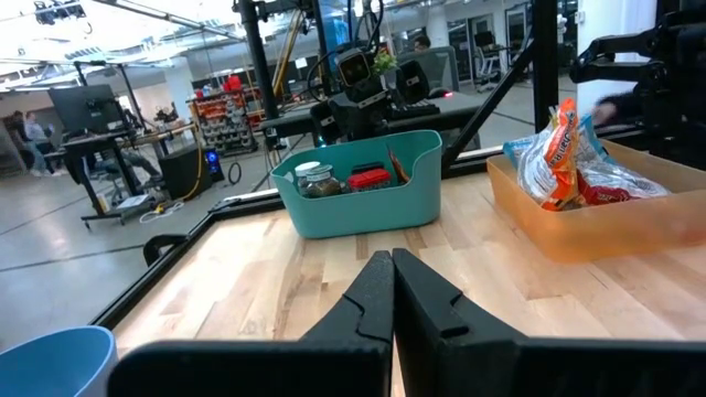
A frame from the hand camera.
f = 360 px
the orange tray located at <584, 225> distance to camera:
0.37m.
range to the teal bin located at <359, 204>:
0.54m.
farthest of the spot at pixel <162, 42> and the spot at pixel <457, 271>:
The spot at pixel <162, 42>.
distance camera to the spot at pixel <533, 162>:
0.42m.
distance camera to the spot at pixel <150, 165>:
4.80m.
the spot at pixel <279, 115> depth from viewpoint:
1.31m.
